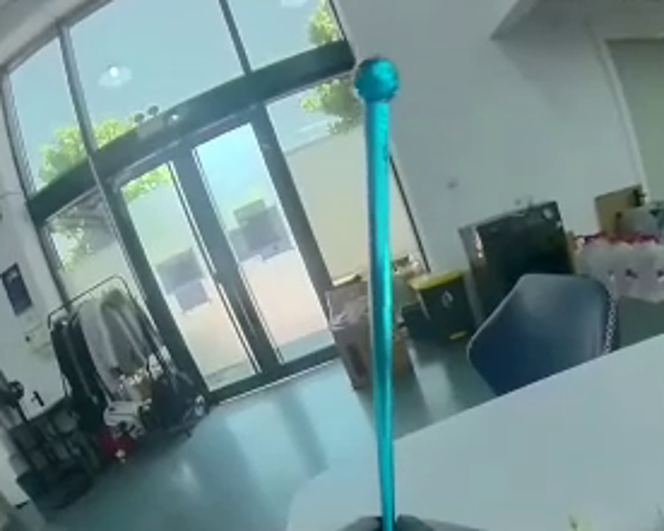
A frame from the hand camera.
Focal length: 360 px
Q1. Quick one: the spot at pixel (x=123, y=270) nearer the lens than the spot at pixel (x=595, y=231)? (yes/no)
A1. no

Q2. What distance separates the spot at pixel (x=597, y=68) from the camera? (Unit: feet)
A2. 9.1

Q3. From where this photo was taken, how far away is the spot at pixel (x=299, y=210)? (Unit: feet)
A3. 10.8

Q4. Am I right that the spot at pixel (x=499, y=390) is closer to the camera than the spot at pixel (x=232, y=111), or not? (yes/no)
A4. yes

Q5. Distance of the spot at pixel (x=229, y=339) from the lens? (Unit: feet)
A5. 11.1

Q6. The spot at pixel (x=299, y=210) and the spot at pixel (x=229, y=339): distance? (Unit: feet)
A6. 4.5

